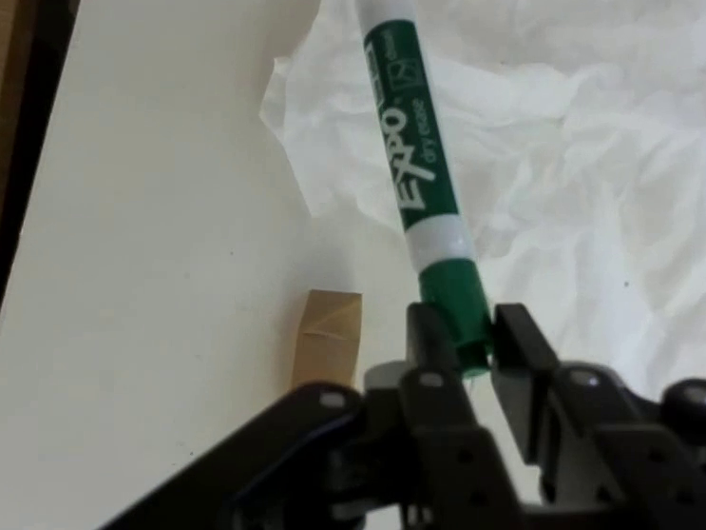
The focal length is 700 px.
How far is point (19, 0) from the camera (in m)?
0.522
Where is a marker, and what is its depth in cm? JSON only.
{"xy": [411, 122], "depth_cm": 19.2}
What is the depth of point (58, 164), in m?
0.270
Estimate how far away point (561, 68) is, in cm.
25.4
